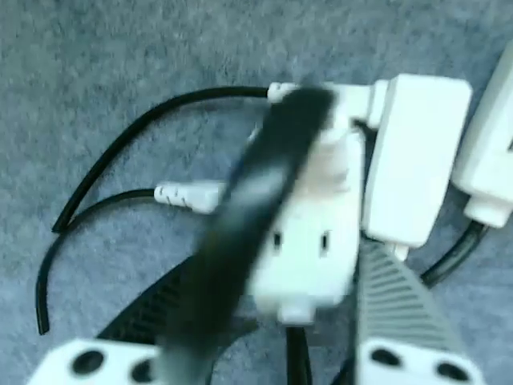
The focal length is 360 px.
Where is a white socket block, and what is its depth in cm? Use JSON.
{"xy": [426, 107], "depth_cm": 9.8}
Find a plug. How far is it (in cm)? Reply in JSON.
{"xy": [483, 168], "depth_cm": 9.9}
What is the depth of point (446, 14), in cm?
11.2
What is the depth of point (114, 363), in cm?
7.2
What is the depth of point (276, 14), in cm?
12.5
